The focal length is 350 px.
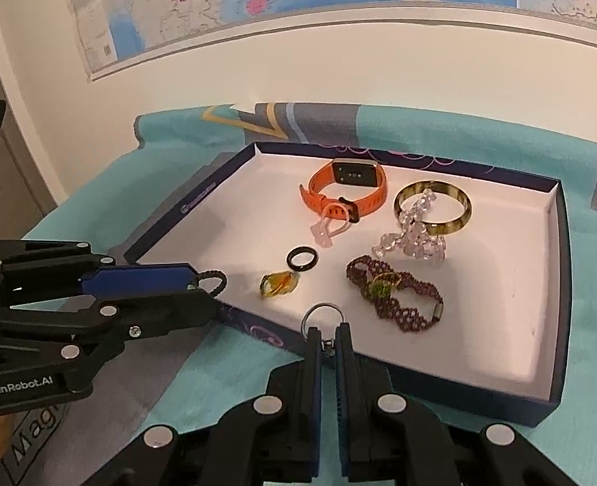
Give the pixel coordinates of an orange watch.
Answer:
[346, 190]

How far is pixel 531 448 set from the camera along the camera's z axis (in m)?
0.053

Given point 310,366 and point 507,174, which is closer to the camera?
point 310,366

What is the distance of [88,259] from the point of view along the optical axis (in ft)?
0.506

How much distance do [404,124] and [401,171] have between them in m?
0.072

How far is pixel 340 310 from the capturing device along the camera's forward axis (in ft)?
0.679

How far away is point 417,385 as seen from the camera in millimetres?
147

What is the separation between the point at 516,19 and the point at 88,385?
373 millimetres

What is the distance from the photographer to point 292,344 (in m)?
0.185

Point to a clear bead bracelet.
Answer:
(412, 239)

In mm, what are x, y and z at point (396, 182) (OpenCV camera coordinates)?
(84, -52, 289)

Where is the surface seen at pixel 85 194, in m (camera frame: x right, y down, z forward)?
(-0.321, -0.073, 0.450)

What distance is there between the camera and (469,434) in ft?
0.216

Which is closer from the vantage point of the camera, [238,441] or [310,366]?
[238,441]

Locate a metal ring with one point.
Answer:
(323, 313)

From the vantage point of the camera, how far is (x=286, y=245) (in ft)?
0.874

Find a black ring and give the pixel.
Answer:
(303, 259)

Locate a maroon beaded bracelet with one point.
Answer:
(397,296)

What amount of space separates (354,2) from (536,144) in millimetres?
223

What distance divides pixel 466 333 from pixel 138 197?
1.256 ft

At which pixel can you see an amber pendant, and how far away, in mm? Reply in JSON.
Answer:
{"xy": [281, 284], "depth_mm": 227}

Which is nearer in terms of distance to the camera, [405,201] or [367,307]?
[367,307]

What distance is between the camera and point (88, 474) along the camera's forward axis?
0.150 meters
